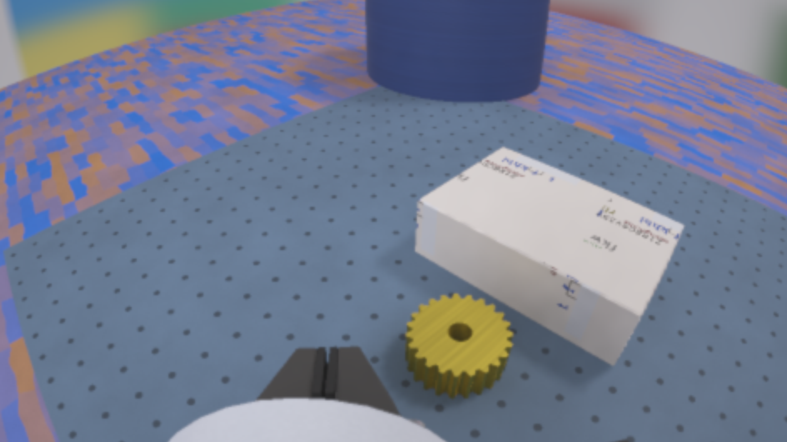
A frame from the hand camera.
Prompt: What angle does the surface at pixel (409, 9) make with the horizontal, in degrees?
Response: 90

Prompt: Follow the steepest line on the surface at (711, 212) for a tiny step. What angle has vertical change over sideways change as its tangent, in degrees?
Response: 0

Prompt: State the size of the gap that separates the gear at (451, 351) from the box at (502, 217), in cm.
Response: 1.7

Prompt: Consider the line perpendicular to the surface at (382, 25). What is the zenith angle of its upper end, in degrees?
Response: 90

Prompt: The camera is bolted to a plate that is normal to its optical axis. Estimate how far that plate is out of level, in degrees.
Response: 54

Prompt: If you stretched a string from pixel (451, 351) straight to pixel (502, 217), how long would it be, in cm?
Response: 6.7

